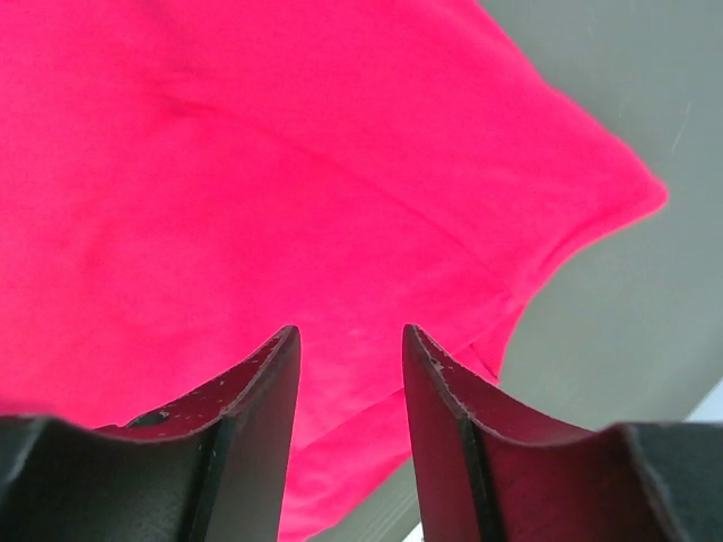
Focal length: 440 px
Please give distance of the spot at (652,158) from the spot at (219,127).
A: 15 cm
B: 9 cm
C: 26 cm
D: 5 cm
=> C
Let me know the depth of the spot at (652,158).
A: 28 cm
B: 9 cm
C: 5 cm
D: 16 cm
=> A
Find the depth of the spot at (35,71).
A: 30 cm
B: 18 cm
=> B
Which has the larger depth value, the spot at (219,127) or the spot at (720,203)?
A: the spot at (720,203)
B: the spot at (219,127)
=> A
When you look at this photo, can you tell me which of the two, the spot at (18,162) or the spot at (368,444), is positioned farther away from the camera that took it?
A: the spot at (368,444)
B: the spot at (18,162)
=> A
